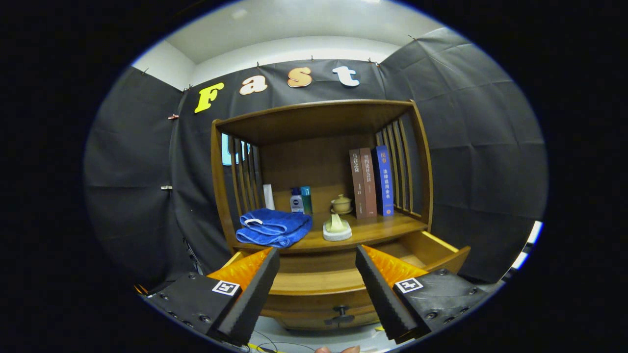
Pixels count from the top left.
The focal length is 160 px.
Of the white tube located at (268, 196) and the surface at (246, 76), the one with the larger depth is the surface at (246, 76).
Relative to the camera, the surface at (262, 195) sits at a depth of 63.3 cm.
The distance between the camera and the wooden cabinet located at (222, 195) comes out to 35.2 cm.
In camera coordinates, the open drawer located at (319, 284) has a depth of 32.2 cm.
